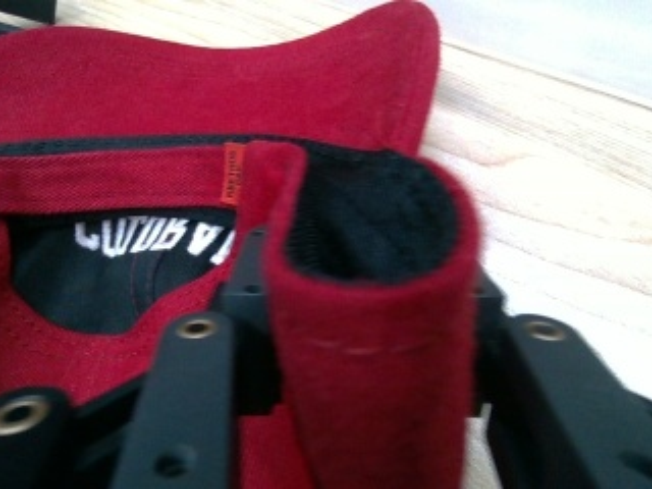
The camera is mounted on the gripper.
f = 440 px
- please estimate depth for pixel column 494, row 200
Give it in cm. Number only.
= 14.1
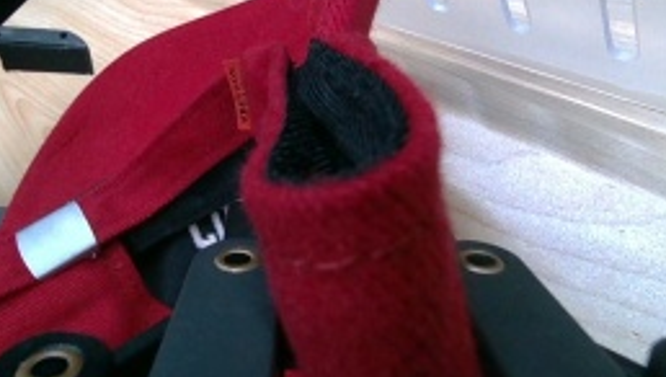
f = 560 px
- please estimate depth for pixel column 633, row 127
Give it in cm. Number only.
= 21.7
